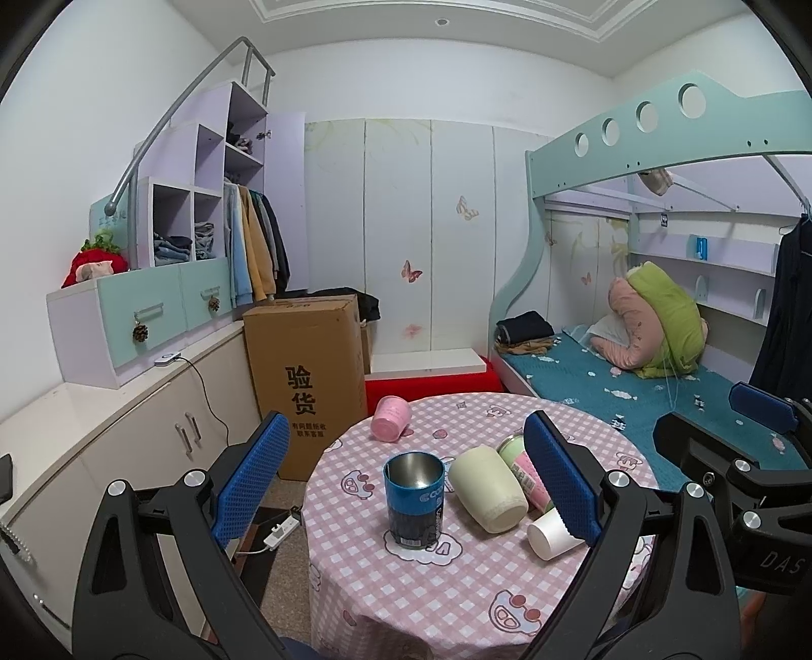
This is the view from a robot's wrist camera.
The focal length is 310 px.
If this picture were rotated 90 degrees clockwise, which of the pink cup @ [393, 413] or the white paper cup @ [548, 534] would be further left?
The white paper cup.
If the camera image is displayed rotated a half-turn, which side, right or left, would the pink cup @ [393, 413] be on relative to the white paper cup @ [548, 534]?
Right.
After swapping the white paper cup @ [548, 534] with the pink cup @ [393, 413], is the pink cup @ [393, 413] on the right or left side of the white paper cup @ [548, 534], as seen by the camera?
Right.
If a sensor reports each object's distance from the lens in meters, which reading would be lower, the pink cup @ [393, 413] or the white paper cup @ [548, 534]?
The white paper cup.
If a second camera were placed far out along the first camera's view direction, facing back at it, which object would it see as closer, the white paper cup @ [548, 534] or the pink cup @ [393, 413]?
The pink cup.
